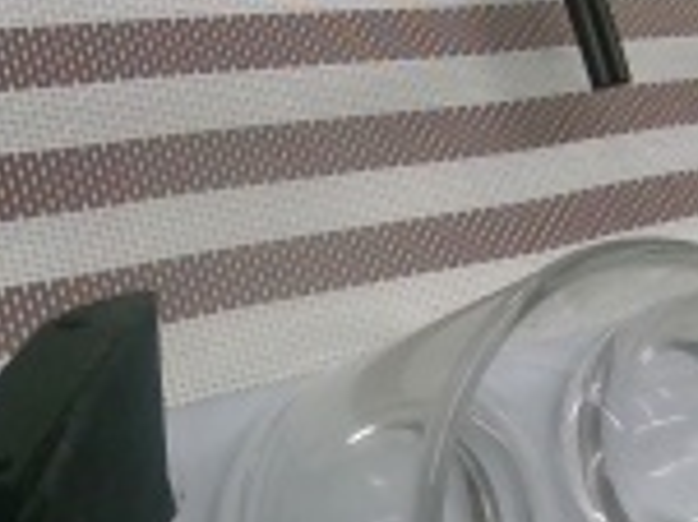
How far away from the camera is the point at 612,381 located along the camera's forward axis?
216mm

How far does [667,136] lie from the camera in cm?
24.3

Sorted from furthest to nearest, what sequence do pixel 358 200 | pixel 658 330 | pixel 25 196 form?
pixel 658 330 → pixel 358 200 → pixel 25 196

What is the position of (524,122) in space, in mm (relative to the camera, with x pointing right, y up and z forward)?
(39, 31, 224)

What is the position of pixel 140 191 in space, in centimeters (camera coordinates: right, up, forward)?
(-3.7, 1.2, 18.1)

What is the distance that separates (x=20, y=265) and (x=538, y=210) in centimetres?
11.0

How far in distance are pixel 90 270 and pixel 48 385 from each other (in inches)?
3.77

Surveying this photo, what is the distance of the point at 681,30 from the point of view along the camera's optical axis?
0.254 m

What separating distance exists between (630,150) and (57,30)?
0.131 meters

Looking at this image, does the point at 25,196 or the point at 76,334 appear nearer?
the point at 76,334

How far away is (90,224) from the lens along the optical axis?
0.176 metres

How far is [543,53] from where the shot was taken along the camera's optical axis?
23.1 centimetres

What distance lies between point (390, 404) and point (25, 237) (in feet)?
0.239

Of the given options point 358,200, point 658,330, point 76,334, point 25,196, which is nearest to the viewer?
point 76,334

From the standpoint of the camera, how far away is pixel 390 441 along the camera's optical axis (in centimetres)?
19.0

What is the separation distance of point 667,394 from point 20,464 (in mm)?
178

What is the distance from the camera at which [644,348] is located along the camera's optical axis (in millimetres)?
220

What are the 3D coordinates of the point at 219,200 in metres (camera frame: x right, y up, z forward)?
(-0.024, 0.011, 0.188)

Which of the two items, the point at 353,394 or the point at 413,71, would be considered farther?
the point at 413,71

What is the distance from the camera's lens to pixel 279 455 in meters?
0.181

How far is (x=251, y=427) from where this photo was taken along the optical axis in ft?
0.590

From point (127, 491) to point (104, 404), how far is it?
10mm

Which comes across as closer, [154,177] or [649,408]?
[154,177]
